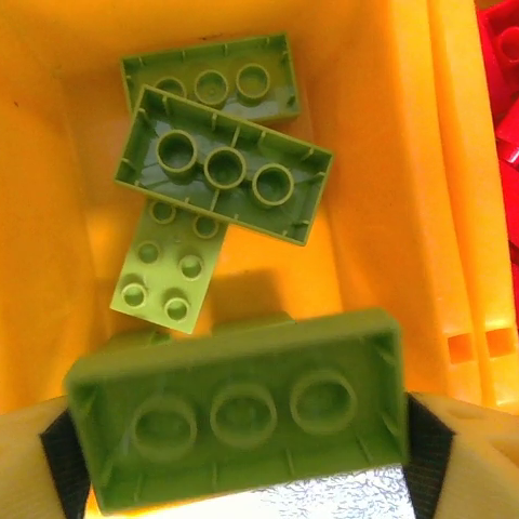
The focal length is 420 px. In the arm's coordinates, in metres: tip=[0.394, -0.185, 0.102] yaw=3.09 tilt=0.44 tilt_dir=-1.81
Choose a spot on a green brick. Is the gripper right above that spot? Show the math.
Green brick: at (233, 410)
Where the gripper would land: (246, 414)
Offset right in the image ≈ -0.003 m
Offset up in the image ≈ 0.005 m
Image right, in the arm's axes = (cos(yaw), sin(yaw)) = (cos(3.09), sin(3.09)) = (-0.999, 0.052)
Image up, in the arm's axes = (-sin(yaw), cos(yaw)) = (-0.052, -0.999)
Move = offset right × image right + offset up × image up = -0.003 × (-0.999, 0.052) + 0.005 × (-0.052, -0.999) = (0.003, -0.005) m
Goal = tip + move = (0.394, -0.185) + (0.003, -0.005) = (0.397, -0.190) m
Length of the move = √(0.003² + (-0.005)²) = 0.006 m
Lined up (within 0.02 m)? 0.006 < 0.02, so yes
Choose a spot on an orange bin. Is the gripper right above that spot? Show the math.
Orange bin: at (24, 118)
Where the gripper would land: (246, 414)
Offset right in the image ≈ -0.062 m
Offset up in the image ≈ 0.077 m
Image right, in the arm's axes = (cos(yaw), sin(yaw)) = (cos(3.09), sin(3.09)) = (-0.999, 0.052)
Image up, in the arm's axes = (-sin(yaw), cos(yaw)) = (-0.052, -0.999)
Move = offset right × image right + offset up × image up = -0.062 × (-0.999, 0.052) + 0.077 × (-0.052, -0.999) = (0.058, -0.080) m
Goal = tip + move = (0.394, -0.185) + (0.058, -0.080) = (0.452, -0.265) m
Length of the move = √(0.058² + (-0.080)²) = 0.099 m
Lined up (within 0.02 m)? 0.099 ≥ 0.02, so no
